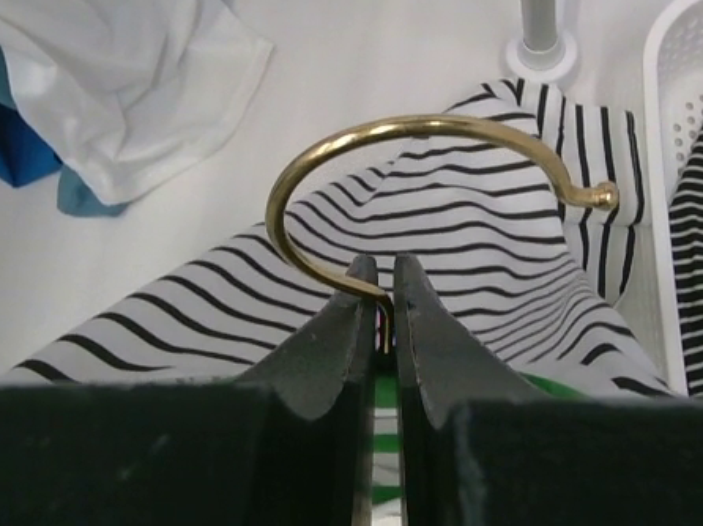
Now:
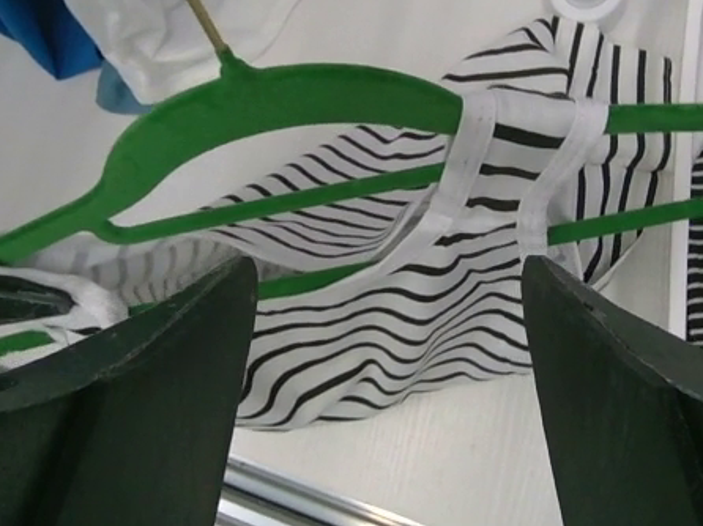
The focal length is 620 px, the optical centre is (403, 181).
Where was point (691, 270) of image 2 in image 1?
[682, 320]
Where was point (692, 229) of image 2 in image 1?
[677, 278]
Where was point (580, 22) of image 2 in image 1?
[544, 84]
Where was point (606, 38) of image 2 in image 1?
[567, 99]
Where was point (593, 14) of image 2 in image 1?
[551, 76]
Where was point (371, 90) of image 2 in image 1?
moved
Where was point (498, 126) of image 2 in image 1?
moved
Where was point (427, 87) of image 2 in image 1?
moved
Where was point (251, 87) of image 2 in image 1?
moved
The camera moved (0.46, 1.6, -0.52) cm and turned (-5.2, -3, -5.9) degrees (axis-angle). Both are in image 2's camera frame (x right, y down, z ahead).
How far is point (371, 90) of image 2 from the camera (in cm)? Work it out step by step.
Same point in image 1: it moved, so can't triangulate
Depth by eye ≈ 16.8 cm
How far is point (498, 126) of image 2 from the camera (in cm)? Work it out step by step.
Same point in image 1: it moved, so can't triangulate
Depth by eye ≈ 19.1 cm
